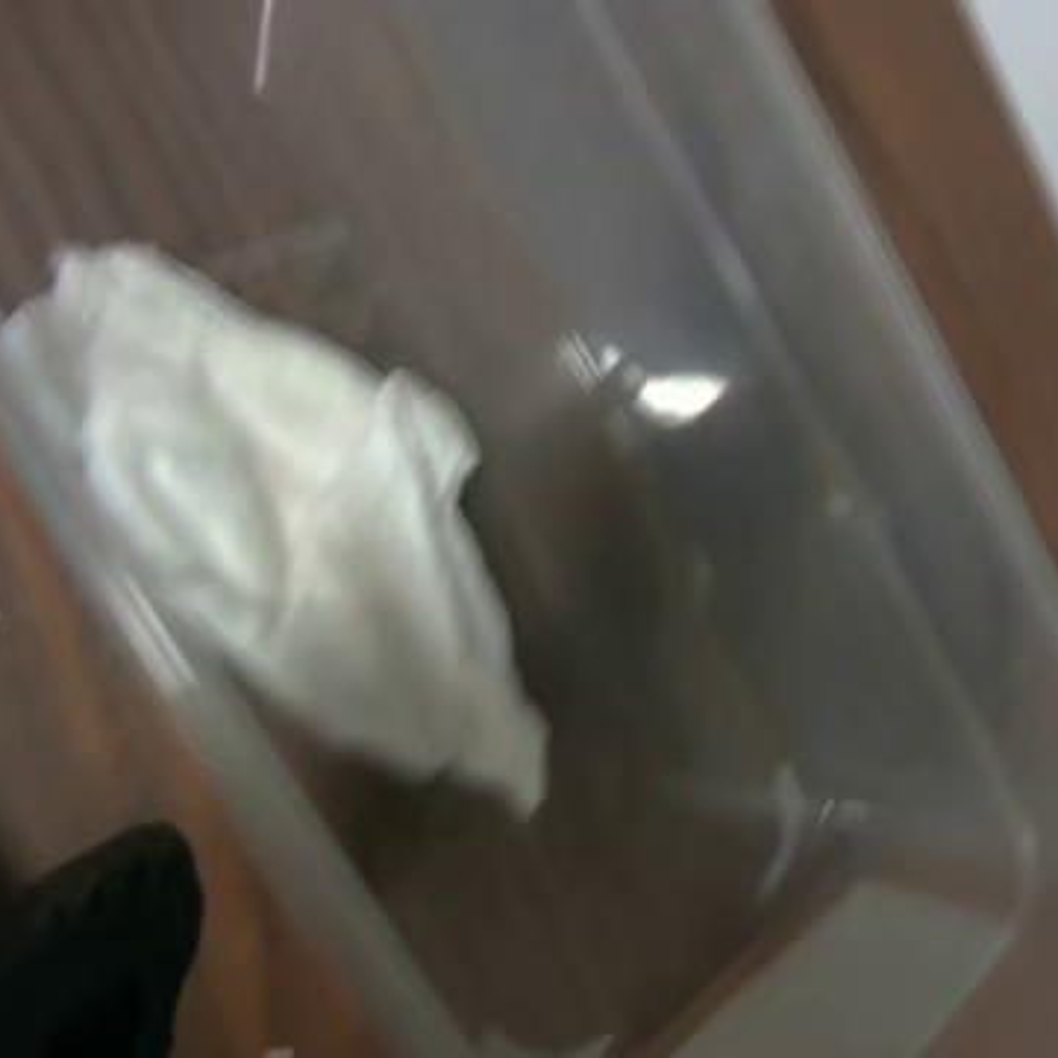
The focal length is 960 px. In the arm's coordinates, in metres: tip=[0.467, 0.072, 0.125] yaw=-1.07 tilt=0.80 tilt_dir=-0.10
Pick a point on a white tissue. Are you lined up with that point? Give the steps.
White tissue: pixel (277, 465)
Spot straight below the gripper: (343, 777)
Error right in the image ~ -0.022 m
Error up in the image ~ 0.062 m
Image right, in the arm's axes = (cos(yaw), sin(yaw)) = (cos(-1.07), sin(-1.07)) = (0.480, -0.877)
Image up, in the arm's axes = (-sin(yaw), cos(yaw)) = (0.877, 0.480)
Move = error right * image right + error up * image up = -0.022 * (0.480, -0.877) + 0.062 * (0.877, 0.480) = (0.044, 0.049) m
New position = tip + move = (0.467, 0.072) + (0.044, 0.049) = (0.511, 0.121) m
Length of the move = sqrt(0.044**2 + 0.049**2) = 0.066 m
Lined up (within 0.02 m)? 0.066 >= 0.02, so no
